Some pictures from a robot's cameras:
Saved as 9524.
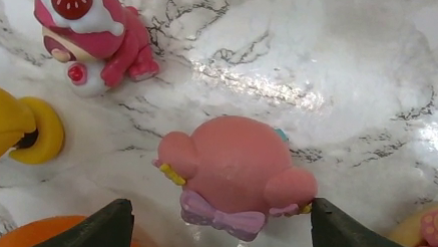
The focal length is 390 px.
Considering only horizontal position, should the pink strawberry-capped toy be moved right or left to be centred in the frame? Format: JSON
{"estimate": "right"}
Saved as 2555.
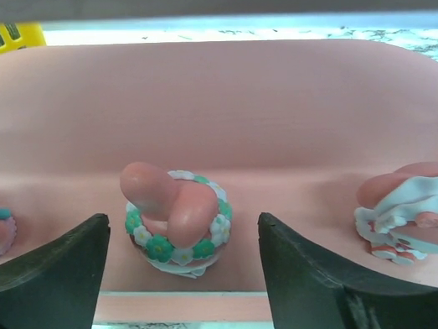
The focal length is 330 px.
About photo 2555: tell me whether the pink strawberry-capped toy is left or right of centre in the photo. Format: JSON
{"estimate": "right"}
